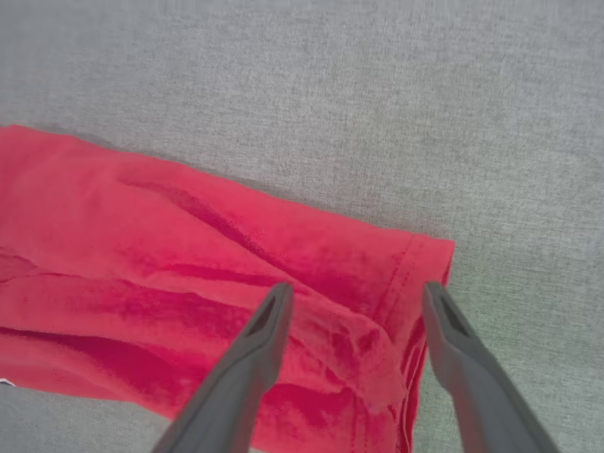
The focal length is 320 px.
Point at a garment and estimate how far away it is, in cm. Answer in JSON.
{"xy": [127, 262], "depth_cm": 14.0}
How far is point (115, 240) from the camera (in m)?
0.142
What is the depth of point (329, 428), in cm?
13.1
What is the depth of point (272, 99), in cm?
16.5
